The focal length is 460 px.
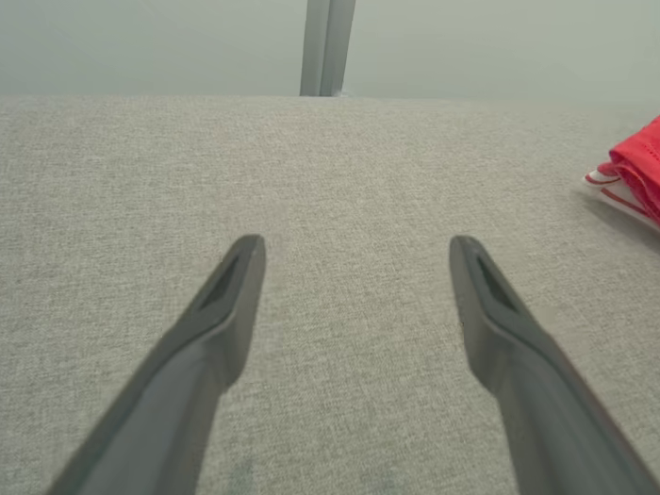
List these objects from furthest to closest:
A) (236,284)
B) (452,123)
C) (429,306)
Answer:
(452,123) > (429,306) > (236,284)

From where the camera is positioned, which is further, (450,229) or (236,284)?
(450,229)

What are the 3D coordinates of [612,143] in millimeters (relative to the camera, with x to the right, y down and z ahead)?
(247, -90, 387)

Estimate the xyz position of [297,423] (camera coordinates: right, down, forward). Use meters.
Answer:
(-0.011, 0.062, 0.165)

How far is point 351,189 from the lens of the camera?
0.271 metres

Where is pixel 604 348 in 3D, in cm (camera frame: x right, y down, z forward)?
(12.9, 4.7, 21.2)

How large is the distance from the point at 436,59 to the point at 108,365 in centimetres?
65.5

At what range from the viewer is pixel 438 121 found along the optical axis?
0.363 metres

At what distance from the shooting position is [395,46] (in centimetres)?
65.7

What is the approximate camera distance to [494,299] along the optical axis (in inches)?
3.57

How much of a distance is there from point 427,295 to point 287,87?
520 mm

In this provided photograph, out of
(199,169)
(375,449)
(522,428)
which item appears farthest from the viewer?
(199,169)

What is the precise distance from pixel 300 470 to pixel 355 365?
1.77 inches

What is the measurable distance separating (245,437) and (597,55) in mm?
851

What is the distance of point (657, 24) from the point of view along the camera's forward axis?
730 mm

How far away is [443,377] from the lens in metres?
0.186

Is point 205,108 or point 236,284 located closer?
point 236,284

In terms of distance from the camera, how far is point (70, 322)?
179 mm

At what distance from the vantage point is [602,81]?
0.783 meters

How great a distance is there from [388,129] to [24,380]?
0.879 feet

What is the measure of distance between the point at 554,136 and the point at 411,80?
358mm

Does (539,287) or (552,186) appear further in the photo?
(552,186)

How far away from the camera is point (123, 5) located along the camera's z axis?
0.528 meters
